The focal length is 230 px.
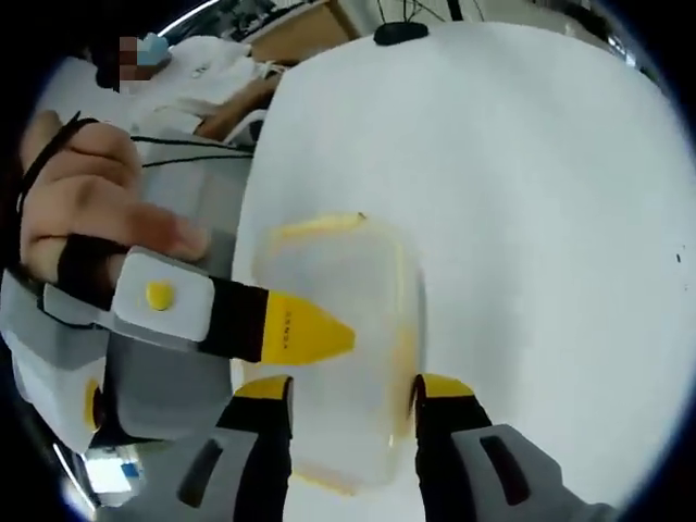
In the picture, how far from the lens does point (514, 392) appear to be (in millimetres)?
130

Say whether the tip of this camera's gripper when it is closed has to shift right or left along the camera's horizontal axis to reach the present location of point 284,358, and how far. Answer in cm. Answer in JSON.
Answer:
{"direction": "left", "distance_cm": 3.6}

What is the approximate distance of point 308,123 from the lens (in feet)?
0.916

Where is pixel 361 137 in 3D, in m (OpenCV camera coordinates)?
(0.011, -0.149, 0.233)

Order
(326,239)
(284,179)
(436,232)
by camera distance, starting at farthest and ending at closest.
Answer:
(284,179) > (326,239) > (436,232)

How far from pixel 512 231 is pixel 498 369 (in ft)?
0.367

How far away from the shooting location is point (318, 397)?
0.196 meters

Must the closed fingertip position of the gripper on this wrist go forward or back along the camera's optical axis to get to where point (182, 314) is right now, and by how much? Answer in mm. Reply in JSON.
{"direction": "back", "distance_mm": 70}

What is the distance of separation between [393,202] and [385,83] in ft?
0.647

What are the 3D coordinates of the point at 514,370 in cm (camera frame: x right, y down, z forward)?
(12.8, 8.0, 13.5)

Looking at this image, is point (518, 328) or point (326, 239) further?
point (326, 239)

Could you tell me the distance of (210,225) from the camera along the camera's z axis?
286 millimetres

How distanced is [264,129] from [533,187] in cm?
39.8

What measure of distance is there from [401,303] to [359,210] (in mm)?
97

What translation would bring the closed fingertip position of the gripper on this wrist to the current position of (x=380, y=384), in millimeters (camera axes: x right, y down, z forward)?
(12, 42, 48)

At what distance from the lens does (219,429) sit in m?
0.046

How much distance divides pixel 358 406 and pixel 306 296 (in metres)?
0.116

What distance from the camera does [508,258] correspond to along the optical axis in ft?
0.503

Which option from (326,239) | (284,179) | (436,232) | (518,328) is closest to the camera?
(518,328)

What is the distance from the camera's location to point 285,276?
0.237 metres

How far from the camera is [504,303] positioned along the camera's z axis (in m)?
0.149

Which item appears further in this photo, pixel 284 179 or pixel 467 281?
pixel 284 179

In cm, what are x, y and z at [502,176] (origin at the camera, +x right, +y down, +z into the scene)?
(13.6, -8.2, 16.3)

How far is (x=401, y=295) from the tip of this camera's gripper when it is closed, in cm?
7.0

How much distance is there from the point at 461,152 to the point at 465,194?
0.047 metres

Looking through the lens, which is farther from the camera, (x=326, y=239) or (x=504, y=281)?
(x=326, y=239)

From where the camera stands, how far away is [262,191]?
286 mm
